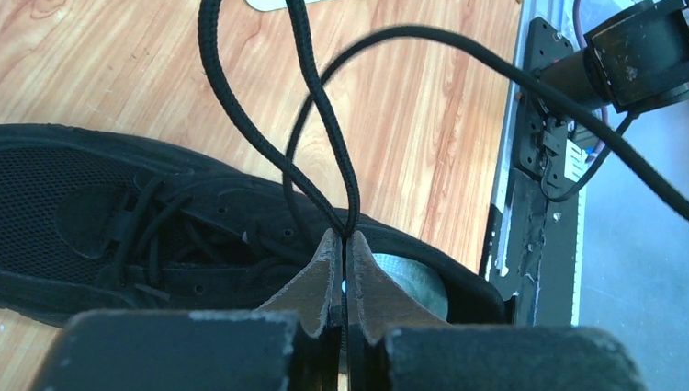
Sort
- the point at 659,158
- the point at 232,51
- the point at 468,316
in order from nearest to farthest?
the point at 468,316
the point at 232,51
the point at 659,158

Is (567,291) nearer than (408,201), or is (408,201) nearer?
(408,201)

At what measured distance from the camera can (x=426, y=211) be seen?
0.33 m

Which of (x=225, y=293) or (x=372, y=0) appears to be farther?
(x=372, y=0)

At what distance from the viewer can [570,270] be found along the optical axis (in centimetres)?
40.1

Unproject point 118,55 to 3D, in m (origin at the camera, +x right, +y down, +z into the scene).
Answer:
(-0.138, -0.086, 0.242)

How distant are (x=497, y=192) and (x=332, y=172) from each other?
0.582 feet

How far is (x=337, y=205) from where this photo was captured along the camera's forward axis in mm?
294

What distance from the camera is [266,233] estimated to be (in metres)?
0.17

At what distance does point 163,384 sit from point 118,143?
0.606 ft

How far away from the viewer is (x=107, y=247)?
0.517ft

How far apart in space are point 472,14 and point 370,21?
137mm

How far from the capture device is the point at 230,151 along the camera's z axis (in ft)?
0.86

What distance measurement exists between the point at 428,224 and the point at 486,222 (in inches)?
2.66

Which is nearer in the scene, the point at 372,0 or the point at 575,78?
the point at 372,0

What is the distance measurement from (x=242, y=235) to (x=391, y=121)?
20.2 centimetres

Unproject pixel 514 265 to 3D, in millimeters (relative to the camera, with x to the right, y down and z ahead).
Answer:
(159, 65, 369)

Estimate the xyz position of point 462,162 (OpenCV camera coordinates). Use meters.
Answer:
(0.108, -0.030, 0.362)

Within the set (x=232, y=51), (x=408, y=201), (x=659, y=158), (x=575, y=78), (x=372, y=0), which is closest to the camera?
(x=232, y=51)

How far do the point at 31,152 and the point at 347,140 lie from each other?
0.20 m

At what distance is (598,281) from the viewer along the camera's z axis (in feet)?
1.38

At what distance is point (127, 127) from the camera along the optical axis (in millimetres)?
237

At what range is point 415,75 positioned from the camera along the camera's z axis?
356mm
